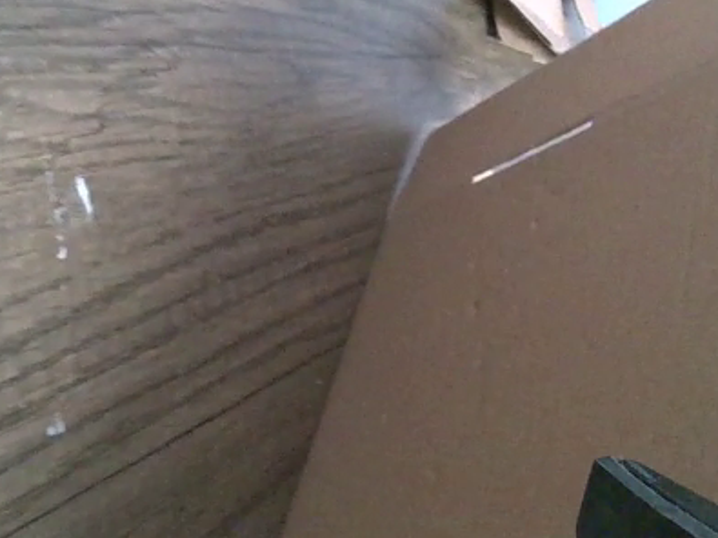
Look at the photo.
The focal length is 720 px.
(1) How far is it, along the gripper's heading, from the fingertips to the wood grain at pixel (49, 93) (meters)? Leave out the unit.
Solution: 0.117
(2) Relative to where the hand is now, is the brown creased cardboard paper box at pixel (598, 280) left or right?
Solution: right
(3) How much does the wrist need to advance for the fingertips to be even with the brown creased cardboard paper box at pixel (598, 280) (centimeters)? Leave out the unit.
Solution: 9.4
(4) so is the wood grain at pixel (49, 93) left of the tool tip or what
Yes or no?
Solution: yes
